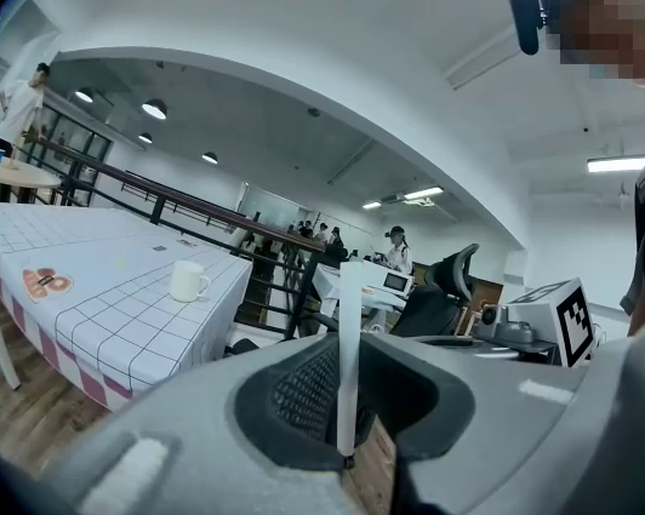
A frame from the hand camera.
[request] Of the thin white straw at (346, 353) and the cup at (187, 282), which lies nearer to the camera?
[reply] It looks like the thin white straw is nearer.
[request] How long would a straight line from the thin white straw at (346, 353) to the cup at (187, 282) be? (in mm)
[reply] Roughly 504 millimeters in a straight line.
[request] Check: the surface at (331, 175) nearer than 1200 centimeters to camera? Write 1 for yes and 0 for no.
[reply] 1
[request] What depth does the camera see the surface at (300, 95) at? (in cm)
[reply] Maybe 122.7 centimeters.
